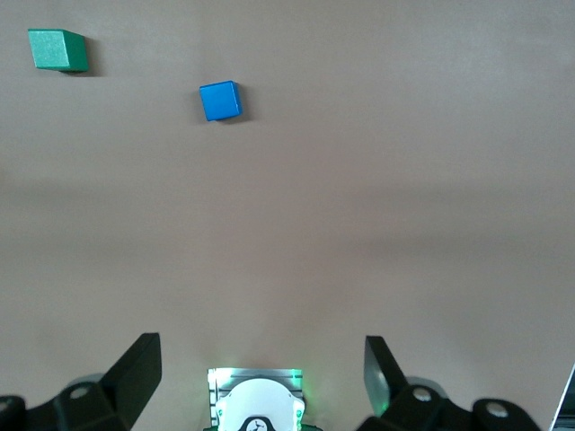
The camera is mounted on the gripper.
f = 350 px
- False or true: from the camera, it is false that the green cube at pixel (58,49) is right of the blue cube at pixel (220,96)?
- true
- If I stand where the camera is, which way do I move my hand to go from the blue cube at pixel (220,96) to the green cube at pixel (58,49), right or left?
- left
